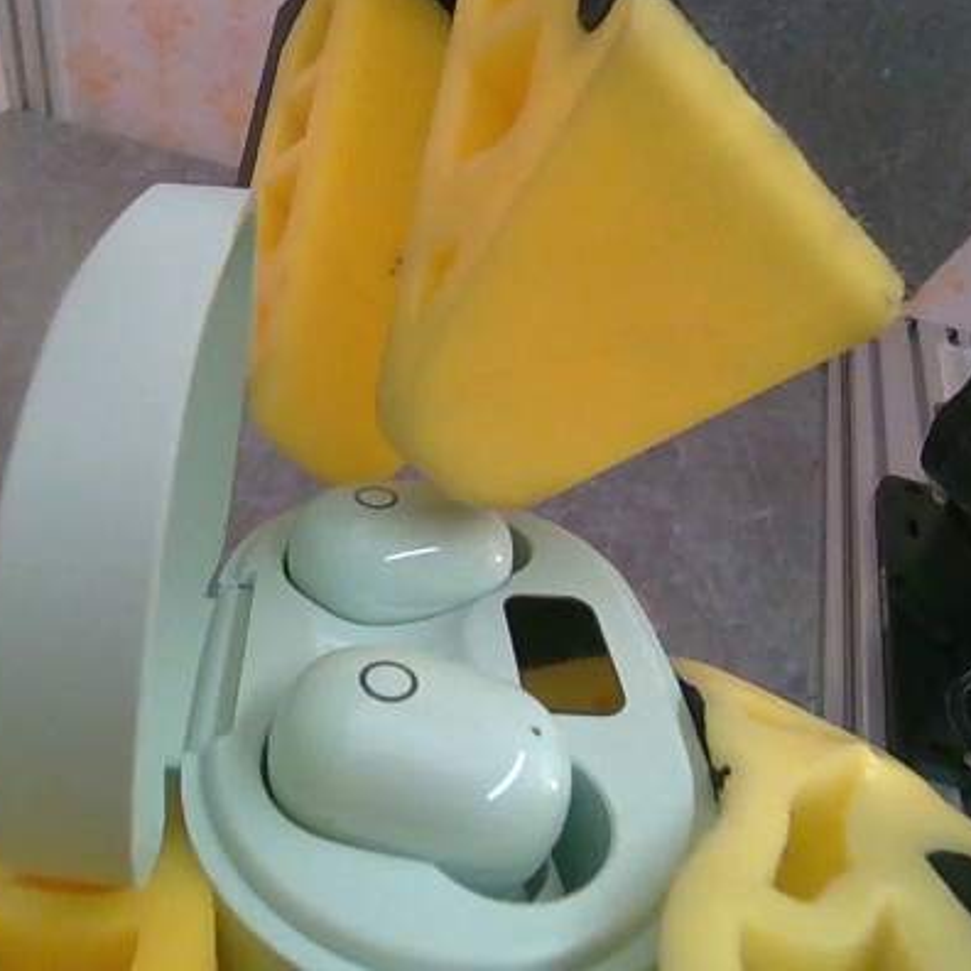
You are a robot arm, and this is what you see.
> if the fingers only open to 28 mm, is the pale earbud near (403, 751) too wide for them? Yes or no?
No.
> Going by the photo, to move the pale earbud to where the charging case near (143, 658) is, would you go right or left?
Left.
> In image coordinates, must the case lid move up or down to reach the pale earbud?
Down.
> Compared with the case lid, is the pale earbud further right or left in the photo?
Right.
